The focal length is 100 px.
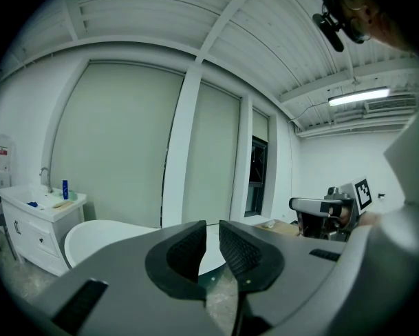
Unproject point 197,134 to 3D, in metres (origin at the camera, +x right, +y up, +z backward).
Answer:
(-0.158, 0.421, -1.284)

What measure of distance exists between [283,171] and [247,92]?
1.619 meters

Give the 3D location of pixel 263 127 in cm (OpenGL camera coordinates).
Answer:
(106.4, 79.7, -185.6)

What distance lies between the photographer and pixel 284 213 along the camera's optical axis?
6.174 feet

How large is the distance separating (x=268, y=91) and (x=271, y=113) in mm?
516

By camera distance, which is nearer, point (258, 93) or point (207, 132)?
point (207, 132)

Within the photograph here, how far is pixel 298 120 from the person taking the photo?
1922mm

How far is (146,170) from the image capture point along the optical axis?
1.023 meters

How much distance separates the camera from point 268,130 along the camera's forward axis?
192.5cm

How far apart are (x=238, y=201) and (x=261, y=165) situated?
99.8cm

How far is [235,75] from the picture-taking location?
132.5cm

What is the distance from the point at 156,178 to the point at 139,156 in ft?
0.991

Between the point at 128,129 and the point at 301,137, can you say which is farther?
the point at 301,137

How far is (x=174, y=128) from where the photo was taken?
3.331 feet

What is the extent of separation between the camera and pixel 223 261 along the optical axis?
638 mm

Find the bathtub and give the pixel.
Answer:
(92, 235)

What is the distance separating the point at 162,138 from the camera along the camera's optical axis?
1.096 meters

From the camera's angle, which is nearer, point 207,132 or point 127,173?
point 127,173
